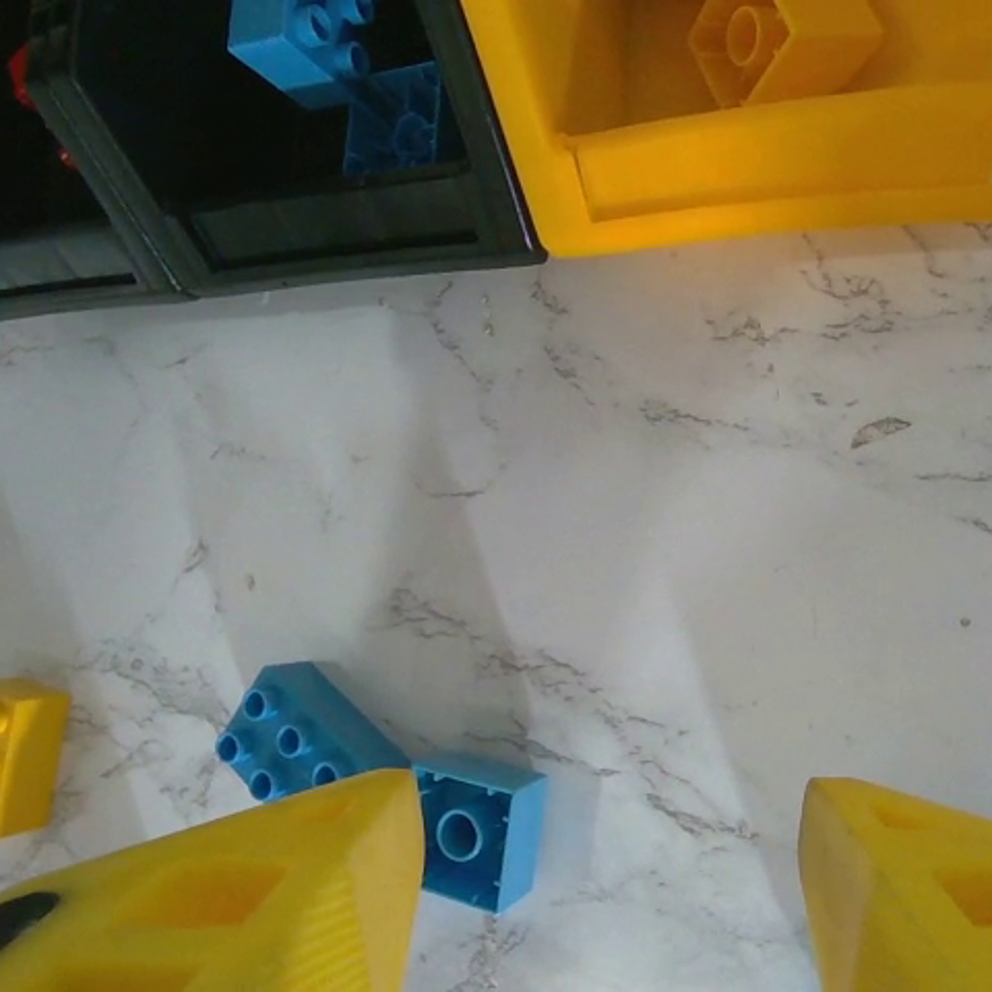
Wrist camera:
Q: Direction check: does moving the yellow lego at (776, 42) to the small blue lego at (478, 831) mean going left or right in the image?
A. left B. right
A: A
Q: For the blue brick at (306, 730), the stationary target, which direction must the yellow container at (817, 176) be moved horizontally in the image?
A. left B. right
A: A
Q: Direction in the image for moving the yellow container at (817, 176) to the small blue lego at (478, 831)? Pick up or down.
A. up B. down
A: B
Q: Looking at this image, if the gripper moves 8 cm forward, will the fingertips stop short of the yellow container at (817, 176)?
A. No B. Yes
A: B
Q: To reach the yellow lego at (776, 42), which vertical direction in the picture must the small blue lego at (478, 831) travel?
A. up B. down
A: A
